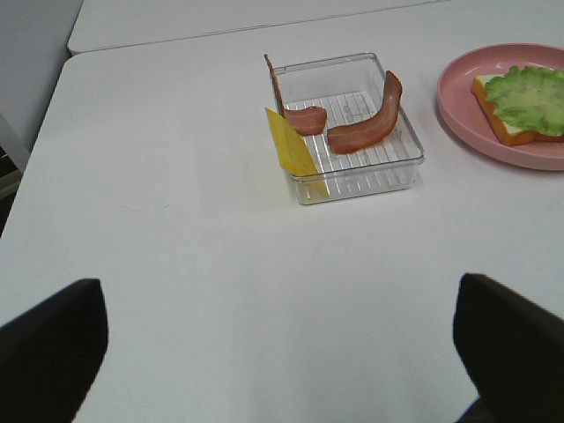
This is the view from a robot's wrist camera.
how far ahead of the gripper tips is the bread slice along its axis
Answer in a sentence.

It's 348 millimetres.

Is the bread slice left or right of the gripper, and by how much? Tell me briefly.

Something like 247 millimetres to the right.

